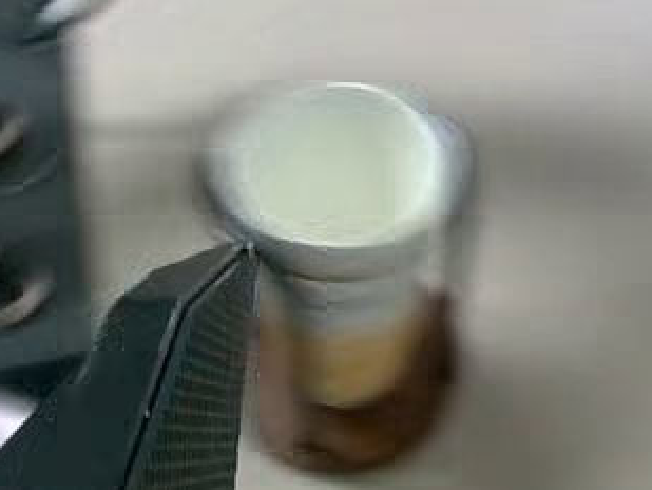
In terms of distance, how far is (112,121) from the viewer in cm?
46.1

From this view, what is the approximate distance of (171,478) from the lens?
0.07 m

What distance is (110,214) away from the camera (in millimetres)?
416

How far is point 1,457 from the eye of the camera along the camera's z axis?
6.8 cm

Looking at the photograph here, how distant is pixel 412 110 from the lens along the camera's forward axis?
0.818 feet

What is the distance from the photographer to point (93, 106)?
1.535ft

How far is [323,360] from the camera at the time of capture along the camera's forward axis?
0.28 meters

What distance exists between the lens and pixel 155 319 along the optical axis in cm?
7.9

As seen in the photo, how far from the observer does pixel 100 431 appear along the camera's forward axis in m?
0.07
